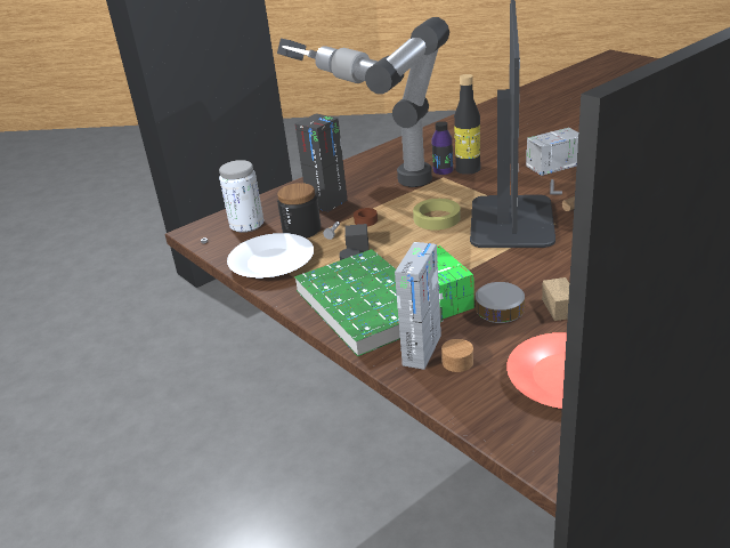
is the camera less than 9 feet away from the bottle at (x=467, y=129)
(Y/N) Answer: Y
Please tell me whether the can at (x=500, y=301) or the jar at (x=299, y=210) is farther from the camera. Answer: The jar
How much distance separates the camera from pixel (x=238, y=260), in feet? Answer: 5.1 feet
